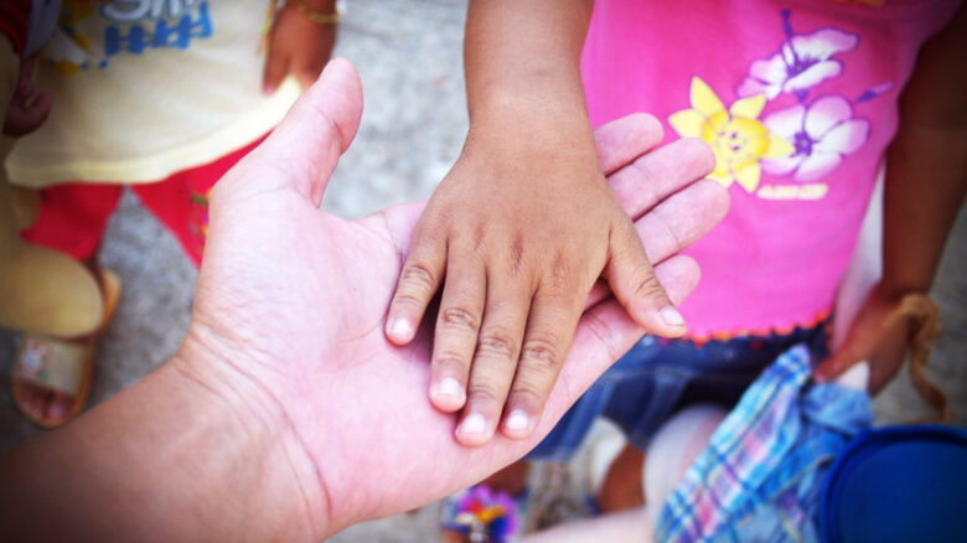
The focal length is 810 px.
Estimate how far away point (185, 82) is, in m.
0.469
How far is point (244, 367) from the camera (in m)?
0.329
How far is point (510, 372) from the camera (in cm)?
33.4
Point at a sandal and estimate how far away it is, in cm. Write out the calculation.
Location: (61, 362)
Edges: (24, 415), (118, 278)
Span in the image = √((118 - 24)² + (415 - 278)²) = 166 px
Real span ≈ 12.3 cm
Distance from the camera = focal length · real span / span in the image = 810 · 12.3 / 166 = 60.0 cm
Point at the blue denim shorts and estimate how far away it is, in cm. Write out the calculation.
Location: (671, 383)
Edges: (527, 455), (827, 321)
Span in the image = √((827 - 527)² + (455 - 321)²) = 329 px
Real span ≈ 20.2 cm
Distance from the camera = focal length · real span / span in the image = 810 · 20.2 / 329 = 49.7 cm
